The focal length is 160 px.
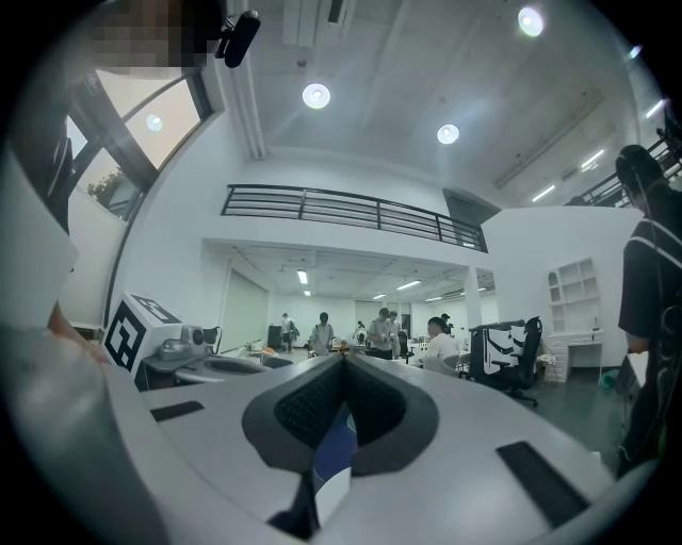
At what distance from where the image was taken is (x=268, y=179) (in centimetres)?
327.1

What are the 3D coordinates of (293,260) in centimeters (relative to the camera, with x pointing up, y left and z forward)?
(41.4, 129.9, 409.0)

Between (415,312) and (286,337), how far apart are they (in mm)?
6871

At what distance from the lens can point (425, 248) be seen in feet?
10.02

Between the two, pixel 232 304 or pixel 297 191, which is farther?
pixel 232 304

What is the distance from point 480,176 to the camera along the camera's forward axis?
4050 mm

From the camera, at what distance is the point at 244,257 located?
3986 mm

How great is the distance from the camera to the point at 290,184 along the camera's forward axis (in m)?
3.33

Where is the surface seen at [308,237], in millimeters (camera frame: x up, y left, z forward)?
(655, 598, 2684)

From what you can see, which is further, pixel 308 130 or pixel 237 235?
pixel 308 130

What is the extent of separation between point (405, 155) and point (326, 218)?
10.033 feet

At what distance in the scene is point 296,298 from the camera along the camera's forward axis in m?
7.49

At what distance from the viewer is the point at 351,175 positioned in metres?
3.71

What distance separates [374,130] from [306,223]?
312.1cm

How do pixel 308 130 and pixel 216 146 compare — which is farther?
pixel 308 130

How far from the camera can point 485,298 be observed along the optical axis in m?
5.71

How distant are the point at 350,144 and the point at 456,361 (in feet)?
16.45
